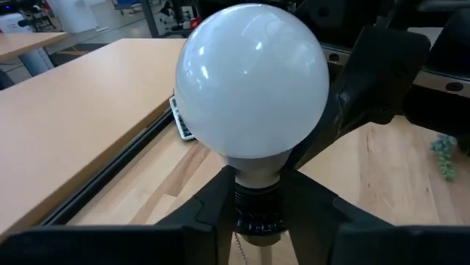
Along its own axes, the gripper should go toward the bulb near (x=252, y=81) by 0.5 centimetres to the left and 4.6 centimetres up.
